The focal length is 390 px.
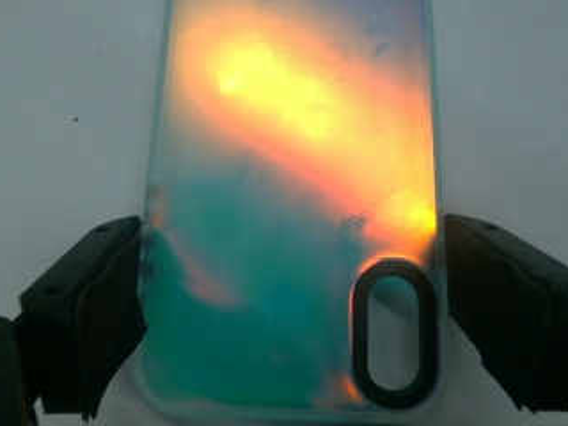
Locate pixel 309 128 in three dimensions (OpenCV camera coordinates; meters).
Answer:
(0.006, -0.020, 0.091)

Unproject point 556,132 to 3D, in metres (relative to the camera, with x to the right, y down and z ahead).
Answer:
(0.075, -0.022, 0.112)

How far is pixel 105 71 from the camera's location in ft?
0.358

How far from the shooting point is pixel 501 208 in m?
0.107

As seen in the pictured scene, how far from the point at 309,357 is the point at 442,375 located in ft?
0.092

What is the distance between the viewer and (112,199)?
10.2 cm

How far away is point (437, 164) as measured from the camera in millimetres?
92

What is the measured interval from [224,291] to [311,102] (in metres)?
0.049

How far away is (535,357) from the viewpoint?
0.064 meters

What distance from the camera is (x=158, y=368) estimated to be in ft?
0.261

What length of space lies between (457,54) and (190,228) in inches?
3.60

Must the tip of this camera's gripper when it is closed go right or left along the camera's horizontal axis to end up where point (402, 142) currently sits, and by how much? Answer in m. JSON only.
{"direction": "right", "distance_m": 0.027}

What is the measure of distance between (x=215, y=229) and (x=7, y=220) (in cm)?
6.1

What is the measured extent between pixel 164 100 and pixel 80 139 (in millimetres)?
27

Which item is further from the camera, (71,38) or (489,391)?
(71,38)

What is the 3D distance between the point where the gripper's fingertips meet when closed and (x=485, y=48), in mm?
81

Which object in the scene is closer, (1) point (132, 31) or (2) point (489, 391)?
(2) point (489, 391)

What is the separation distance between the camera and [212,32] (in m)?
0.099

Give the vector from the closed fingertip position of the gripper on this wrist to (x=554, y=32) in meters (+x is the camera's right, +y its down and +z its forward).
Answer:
(0.079, -0.061, 0.006)

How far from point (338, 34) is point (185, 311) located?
76 millimetres

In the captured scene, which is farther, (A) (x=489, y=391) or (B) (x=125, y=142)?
(B) (x=125, y=142)

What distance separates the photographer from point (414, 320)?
0.084m

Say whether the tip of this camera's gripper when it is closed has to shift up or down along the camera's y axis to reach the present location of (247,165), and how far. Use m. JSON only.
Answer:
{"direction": "up", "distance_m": 0.019}

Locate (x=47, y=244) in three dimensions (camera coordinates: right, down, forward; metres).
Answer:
(-0.064, 0.008, 0.098)

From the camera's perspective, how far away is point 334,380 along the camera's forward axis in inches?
3.15
